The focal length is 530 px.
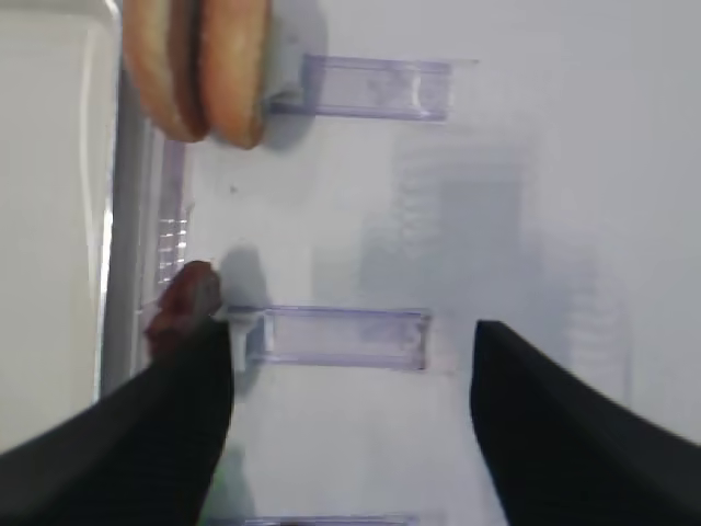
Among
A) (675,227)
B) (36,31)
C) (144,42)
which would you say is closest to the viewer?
(144,42)

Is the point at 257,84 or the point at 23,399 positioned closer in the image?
the point at 257,84

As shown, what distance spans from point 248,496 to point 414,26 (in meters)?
0.29

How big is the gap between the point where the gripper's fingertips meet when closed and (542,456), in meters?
0.05

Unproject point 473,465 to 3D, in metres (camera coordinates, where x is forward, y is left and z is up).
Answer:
(0.329, -0.073, -0.134)

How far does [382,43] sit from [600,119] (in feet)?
0.45

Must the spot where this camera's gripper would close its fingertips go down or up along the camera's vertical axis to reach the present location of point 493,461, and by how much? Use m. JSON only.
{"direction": "down", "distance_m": 0.018}

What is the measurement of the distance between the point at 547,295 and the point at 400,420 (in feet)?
0.38

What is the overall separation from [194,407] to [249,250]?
224 mm

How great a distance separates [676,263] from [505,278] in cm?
10.5

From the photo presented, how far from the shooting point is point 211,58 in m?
0.22

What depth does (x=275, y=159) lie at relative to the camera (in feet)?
1.03

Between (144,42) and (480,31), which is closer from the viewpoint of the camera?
(144,42)

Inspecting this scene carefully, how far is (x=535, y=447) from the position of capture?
87 mm

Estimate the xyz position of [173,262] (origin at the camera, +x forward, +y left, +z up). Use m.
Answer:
(0.314, 0.106, -0.010)

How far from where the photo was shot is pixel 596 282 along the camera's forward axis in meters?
0.33

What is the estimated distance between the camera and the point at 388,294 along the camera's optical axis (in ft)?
1.05

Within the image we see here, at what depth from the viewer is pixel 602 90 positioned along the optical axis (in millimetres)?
319

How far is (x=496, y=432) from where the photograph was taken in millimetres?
106

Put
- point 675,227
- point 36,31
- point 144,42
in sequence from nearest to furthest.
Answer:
point 144,42
point 36,31
point 675,227

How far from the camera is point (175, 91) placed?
228 mm

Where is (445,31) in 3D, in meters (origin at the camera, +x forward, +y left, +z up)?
(0.312, -0.053, 0.125)

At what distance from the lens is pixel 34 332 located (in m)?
0.31

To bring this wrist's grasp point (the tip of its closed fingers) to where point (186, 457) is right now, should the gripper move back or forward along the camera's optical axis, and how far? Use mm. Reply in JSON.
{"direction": "back", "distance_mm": 30}

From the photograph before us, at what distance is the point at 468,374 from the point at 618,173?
0.15 metres

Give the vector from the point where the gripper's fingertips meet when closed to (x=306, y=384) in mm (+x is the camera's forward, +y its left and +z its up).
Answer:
(199, 28, -58)

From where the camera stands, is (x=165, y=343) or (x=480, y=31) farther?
(x=480, y=31)
